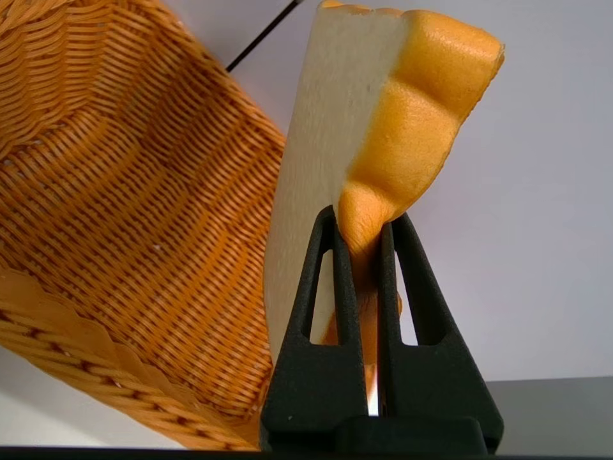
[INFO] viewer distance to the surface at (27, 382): 23.0 cm
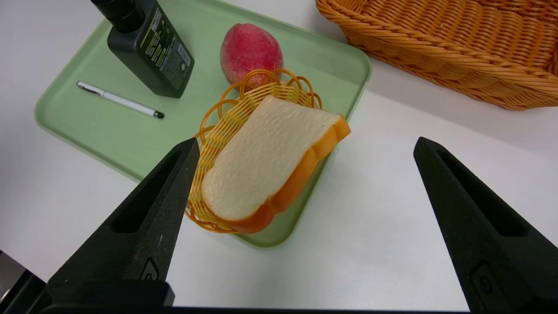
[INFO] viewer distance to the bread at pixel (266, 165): 24.8 cm
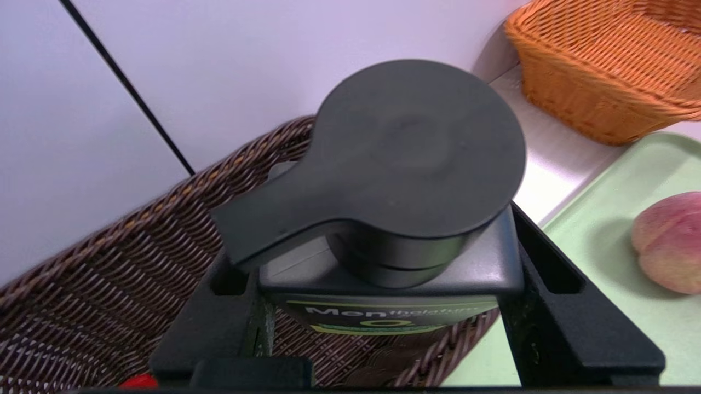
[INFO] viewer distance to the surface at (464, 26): 33.5 cm
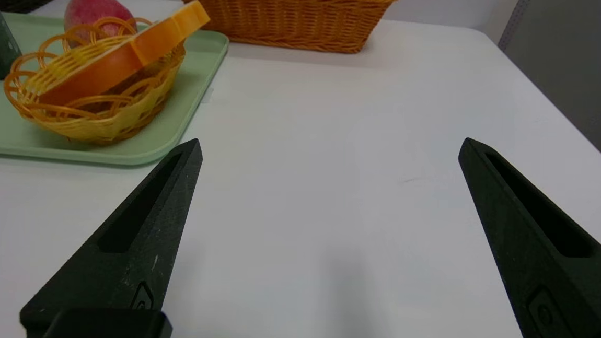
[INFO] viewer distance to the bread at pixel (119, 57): 22.8 cm
